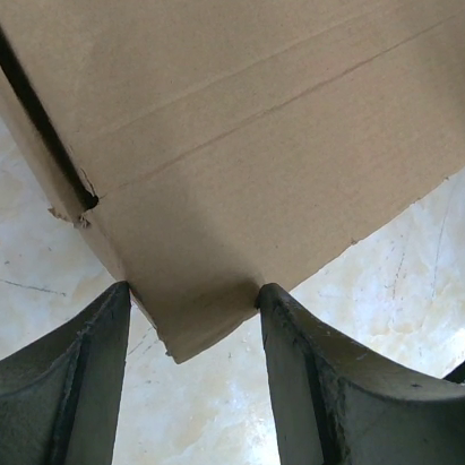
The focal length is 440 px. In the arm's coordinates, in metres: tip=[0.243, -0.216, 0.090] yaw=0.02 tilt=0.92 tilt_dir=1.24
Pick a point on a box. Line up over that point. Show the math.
Box: at (229, 121)
Going straight down, the gripper lands at: (200, 295)
Error right in the picture ≈ 0.008 m
Error up in the picture ≈ 0.058 m
Picture right, in the arm's axes = (cos(yaw), sin(yaw)) = (cos(0.02), sin(0.02)) = (1.000, 0.020)
Picture up, in the arm's axes = (-sin(yaw), cos(yaw)) = (-0.020, 1.000)
Move = error right · picture right + error up · picture up = 0.008 · (1.000, 0.020) + 0.058 · (-0.020, 1.000) = (0.007, 0.058) m
New position = tip + move = (0.243, -0.216) + (0.007, 0.058) = (0.250, -0.158) m
Length of the move = √(0.007² + 0.058²) = 0.058 m
Lined up before moving (within 0.02 m)? 0.058 ≥ 0.02, so no
